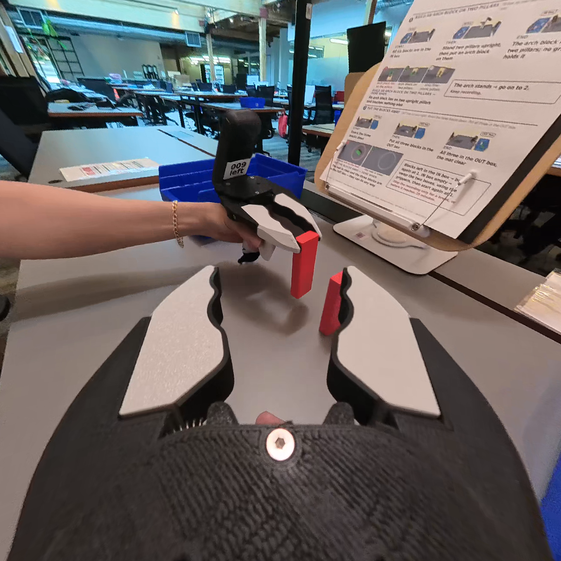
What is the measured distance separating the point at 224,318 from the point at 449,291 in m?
0.366

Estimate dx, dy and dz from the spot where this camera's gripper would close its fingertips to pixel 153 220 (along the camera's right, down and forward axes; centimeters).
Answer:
(-17.9, -7.8, 18.7)

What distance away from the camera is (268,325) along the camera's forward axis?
321 millimetres

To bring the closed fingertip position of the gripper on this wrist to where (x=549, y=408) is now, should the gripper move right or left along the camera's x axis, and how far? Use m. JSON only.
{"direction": "right", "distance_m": 0.282}

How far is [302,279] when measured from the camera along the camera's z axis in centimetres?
30.1

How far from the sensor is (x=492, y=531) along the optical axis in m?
0.040

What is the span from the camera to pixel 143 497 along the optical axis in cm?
4.3

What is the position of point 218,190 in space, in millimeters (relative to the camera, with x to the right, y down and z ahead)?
(-81, -118, 310)

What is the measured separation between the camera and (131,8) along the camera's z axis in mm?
4886

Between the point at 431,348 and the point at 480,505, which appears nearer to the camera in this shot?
the point at 480,505

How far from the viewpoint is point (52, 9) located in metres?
4.515

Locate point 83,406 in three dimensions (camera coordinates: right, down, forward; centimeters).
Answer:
(-5.1, 3.2, 6.0)

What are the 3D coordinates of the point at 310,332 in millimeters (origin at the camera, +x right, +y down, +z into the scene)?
(41, 69, 316)

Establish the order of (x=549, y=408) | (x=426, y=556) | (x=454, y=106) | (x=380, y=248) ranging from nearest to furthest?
(x=426, y=556)
(x=549, y=408)
(x=454, y=106)
(x=380, y=248)

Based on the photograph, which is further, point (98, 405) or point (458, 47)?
point (458, 47)

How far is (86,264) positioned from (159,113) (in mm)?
6179

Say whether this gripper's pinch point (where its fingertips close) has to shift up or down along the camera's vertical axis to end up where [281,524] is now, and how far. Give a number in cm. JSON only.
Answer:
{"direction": "down", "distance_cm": 4.9}

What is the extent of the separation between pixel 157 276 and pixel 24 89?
132.66 inches

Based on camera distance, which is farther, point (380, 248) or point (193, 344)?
point (380, 248)

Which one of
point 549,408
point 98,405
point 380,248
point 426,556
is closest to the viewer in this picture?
point 426,556

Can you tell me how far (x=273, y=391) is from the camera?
252mm

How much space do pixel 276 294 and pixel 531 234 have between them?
92.77 inches

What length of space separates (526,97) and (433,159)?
0.101 meters

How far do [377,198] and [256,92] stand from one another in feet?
14.655

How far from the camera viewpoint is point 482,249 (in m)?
1.856

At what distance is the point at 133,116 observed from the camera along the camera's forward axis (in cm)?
233.7

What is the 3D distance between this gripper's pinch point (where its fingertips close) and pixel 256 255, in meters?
0.245
